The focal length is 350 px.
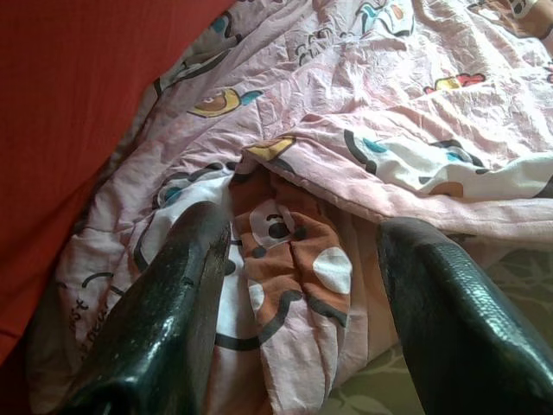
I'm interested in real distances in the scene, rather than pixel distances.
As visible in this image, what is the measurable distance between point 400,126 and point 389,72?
5.82 inches

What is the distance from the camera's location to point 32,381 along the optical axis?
37.0 cm

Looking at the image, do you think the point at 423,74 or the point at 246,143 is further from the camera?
the point at 423,74

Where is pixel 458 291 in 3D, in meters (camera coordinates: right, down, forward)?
(0.032, 0.015, 0.061)

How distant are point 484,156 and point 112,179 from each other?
425 mm

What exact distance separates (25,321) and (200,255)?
358 millimetres

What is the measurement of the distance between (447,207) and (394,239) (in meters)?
0.232

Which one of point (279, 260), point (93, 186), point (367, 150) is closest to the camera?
point (279, 260)

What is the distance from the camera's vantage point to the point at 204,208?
0.098m

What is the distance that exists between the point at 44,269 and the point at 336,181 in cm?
29.6

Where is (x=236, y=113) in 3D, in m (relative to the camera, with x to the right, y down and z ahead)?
(-0.051, -0.109, 0.407)

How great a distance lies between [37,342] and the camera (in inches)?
14.16

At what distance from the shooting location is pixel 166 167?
399mm

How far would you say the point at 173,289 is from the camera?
0.062 meters

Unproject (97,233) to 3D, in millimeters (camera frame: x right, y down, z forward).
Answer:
(-190, 27, 359)

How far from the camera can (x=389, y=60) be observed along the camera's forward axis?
530mm

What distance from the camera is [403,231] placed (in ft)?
0.285

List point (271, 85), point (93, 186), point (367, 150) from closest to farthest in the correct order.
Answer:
point (367, 150) < point (93, 186) < point (271, 85)

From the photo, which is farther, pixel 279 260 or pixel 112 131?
pixel 112 131

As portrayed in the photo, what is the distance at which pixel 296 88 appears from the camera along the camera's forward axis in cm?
44.4

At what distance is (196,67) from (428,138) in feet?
1.139

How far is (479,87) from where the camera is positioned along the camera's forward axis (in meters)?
0.468
